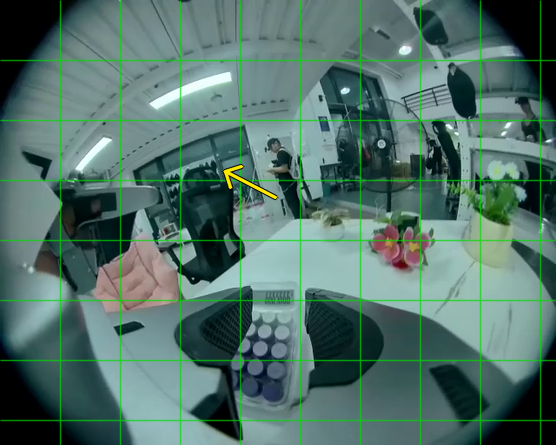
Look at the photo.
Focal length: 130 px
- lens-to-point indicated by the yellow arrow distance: 3.2 metres
